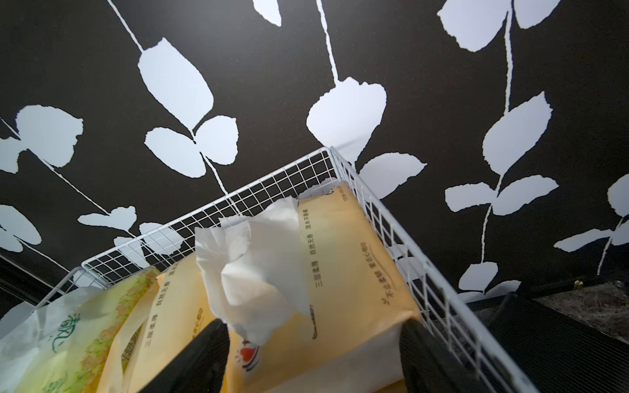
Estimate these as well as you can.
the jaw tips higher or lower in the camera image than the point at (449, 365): Higher
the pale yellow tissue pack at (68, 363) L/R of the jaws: Left
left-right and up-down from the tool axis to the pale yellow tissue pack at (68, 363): Left 156 mm, then down 61 mm
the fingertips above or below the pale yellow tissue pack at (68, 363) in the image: Above
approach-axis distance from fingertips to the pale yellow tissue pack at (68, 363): 19 mm
